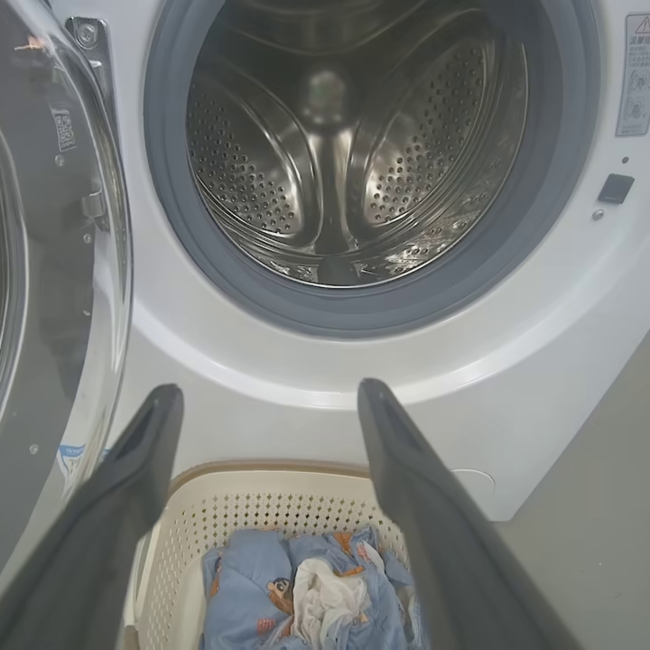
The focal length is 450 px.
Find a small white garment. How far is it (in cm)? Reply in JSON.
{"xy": [332, 601], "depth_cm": 40.5}
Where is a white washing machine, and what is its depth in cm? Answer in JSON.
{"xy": [312, 192], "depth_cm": 64.4}
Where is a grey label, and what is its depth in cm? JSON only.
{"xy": [645, 23], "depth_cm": 27.8}
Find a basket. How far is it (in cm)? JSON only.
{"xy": [296, 499], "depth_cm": 49.9}
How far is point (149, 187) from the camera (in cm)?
33.2
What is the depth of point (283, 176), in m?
0.629
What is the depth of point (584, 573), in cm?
54.8
